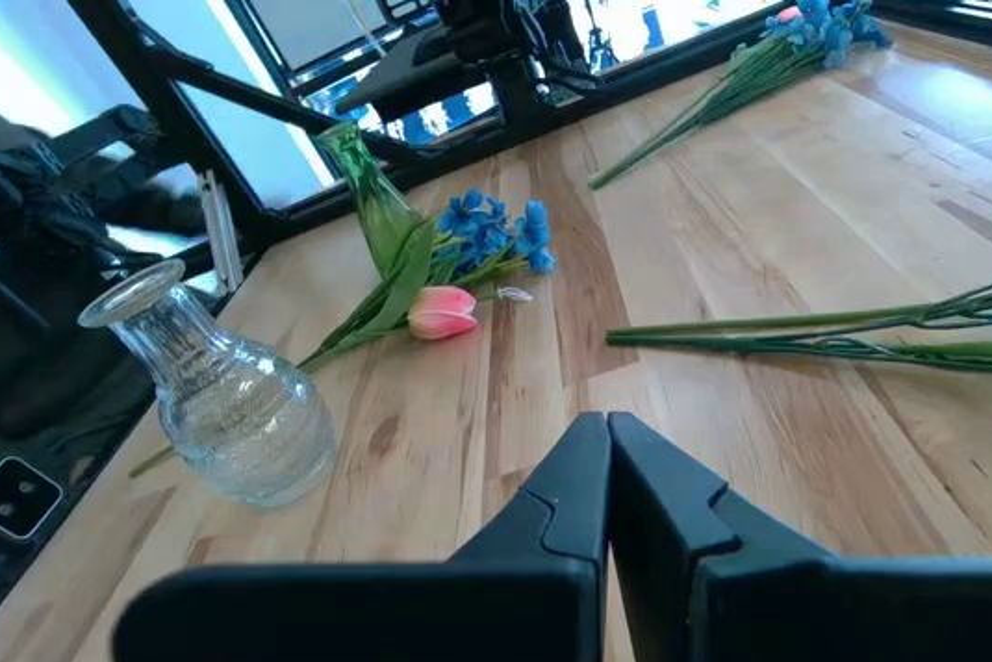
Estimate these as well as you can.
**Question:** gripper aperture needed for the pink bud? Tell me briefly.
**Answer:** Looks like 40 millimetres.

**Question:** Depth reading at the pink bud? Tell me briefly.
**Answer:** Its depth is about 395 millimetres.

